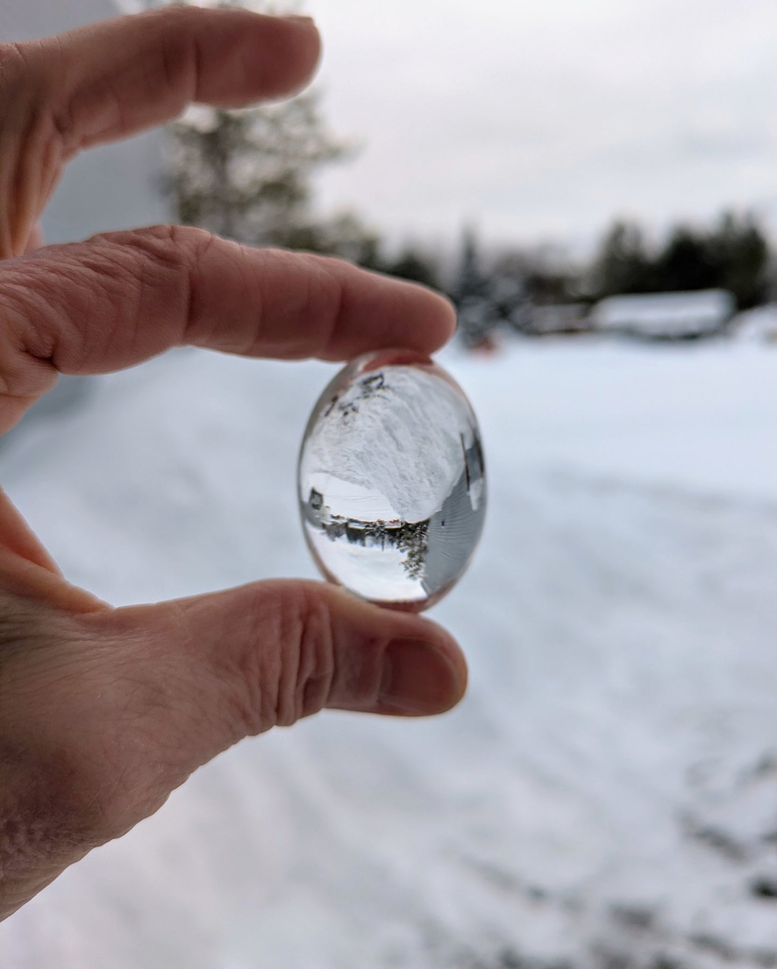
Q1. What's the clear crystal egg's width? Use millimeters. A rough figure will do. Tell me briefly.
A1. From the image, the width of the clear crystal egg is estimated at 30 mm.

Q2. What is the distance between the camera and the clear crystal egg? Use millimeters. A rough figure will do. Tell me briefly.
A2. Measured from the camera, the clear crystal egg is 161 mm away.

